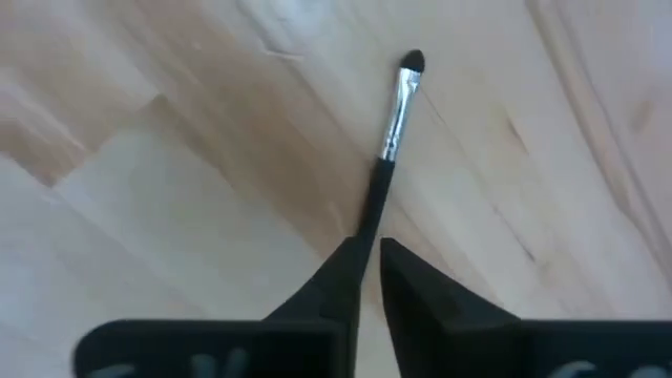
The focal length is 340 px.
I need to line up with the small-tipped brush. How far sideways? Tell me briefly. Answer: Roughly 0.4 inches to the right.
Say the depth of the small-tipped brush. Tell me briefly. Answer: Depth: 4.6 inches.
